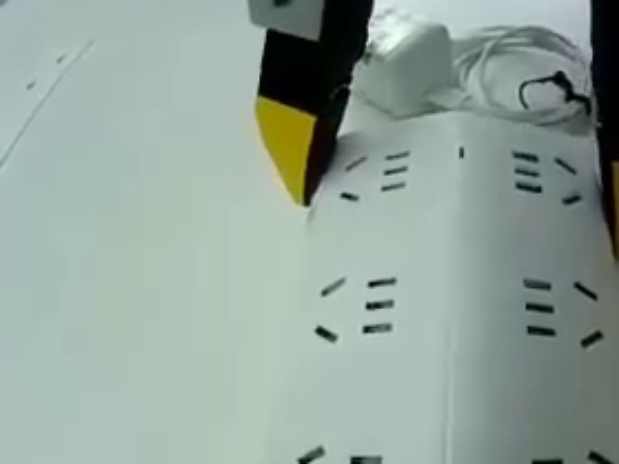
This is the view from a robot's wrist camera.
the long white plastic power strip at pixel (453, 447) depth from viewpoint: 8.7 cm.
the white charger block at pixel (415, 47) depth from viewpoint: 17.8 cm.
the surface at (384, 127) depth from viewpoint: 15.9 cm.
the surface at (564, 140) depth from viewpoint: 13.8 cm.
